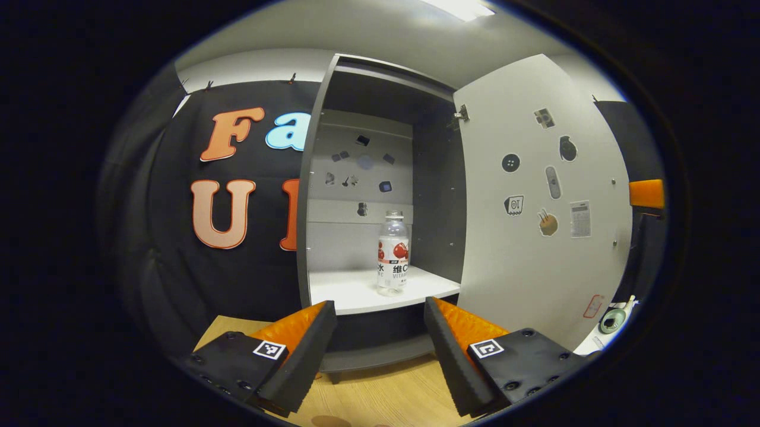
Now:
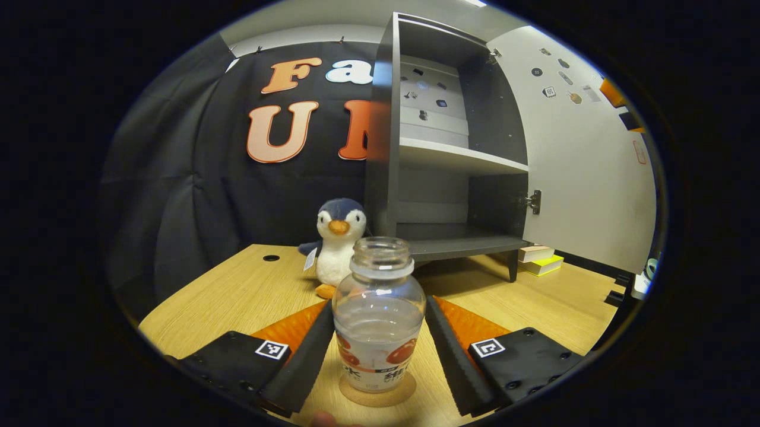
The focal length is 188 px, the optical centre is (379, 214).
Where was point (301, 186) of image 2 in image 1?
[249, 273]
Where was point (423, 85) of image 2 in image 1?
[366, 162]
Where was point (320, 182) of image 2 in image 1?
[266, 271]
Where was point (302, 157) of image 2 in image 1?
[246, 246]
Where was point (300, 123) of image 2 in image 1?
[239, 207]
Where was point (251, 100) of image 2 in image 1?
[193, 166]
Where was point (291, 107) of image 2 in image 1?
[228, 185]
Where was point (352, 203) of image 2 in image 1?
hidden
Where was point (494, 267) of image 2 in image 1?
hidden
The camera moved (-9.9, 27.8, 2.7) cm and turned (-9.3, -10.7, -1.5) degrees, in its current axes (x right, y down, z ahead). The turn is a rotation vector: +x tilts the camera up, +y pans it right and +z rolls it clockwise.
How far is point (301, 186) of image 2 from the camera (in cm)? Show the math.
Same point in image 1: (249, 273)
Lens distortion: too large to triangulate
Depth ≈ 68.7 cm
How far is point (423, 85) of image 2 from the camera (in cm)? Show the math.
Same point in image 1: (366, 162)
Lens distortion: too large to triangulate
Depth ≈ 56.6 cm
